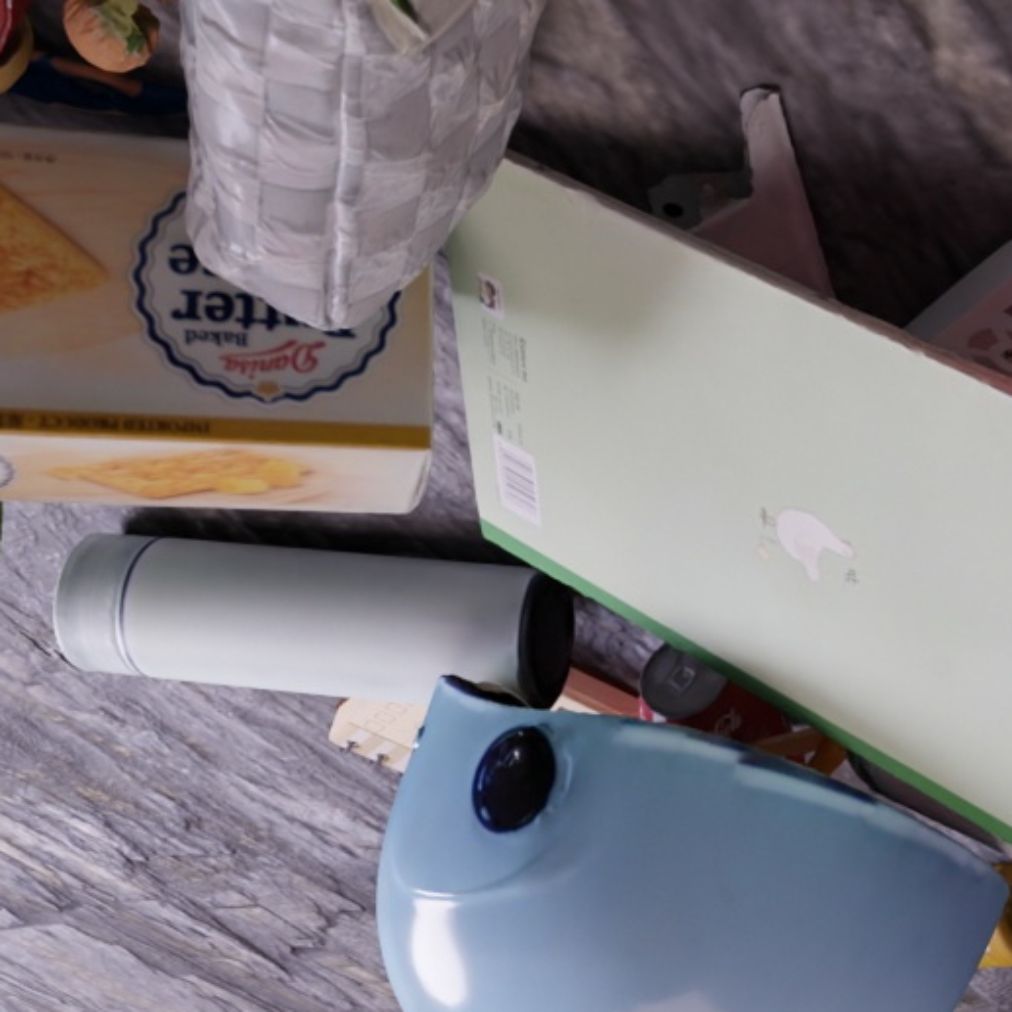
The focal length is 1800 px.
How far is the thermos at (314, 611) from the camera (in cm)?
80.9
